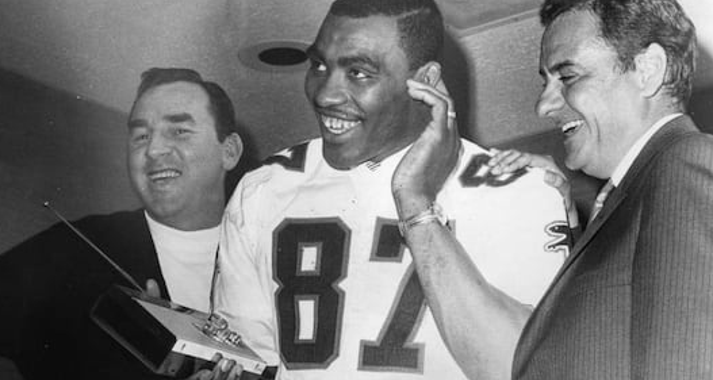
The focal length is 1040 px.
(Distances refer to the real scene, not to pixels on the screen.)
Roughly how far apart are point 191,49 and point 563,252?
3.65 feet

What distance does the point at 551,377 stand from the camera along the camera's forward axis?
178cm

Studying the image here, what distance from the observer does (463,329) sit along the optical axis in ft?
6.97

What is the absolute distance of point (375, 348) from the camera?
225cm

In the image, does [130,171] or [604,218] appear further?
[130,171]

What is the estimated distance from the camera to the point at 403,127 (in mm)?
2357

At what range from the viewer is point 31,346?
99.8 inches

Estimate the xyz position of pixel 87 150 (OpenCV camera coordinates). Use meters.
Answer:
(-0.69, -0.10, 2.67)

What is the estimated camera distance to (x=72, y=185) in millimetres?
2635

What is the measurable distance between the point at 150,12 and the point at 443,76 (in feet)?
2.70

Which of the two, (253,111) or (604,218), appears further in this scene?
(253,111)

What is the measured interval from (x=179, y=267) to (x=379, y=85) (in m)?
0.67

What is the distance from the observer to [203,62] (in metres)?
2.70

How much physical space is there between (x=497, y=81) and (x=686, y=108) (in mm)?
565

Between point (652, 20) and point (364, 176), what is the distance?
722 millimetres

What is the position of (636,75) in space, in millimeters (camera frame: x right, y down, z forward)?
(546, -224, 2038)

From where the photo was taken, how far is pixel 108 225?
102 inches

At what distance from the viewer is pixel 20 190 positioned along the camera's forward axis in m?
2.62

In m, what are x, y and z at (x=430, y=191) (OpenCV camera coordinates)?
(0.16, 0.00, 2.25)

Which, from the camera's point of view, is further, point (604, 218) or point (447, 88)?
point (447, 88)

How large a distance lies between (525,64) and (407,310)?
70 cm
